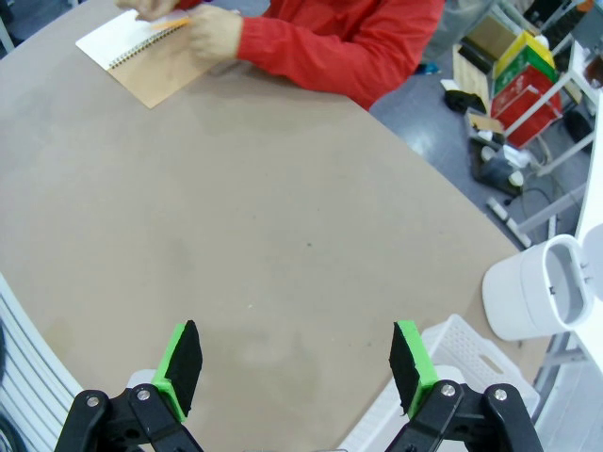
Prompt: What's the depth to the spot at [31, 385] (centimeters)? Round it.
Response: 31

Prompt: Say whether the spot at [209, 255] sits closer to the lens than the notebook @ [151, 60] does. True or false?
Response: True

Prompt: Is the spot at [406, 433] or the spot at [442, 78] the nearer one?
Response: spot at [406, 433]

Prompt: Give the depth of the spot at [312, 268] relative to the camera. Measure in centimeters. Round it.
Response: 44

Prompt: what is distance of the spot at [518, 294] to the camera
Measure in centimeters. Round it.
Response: 40

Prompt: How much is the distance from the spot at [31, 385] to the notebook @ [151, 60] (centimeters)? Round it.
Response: 55

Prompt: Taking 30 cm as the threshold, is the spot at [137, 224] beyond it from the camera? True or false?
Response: True

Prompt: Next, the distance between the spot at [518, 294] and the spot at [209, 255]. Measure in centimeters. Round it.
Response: 42

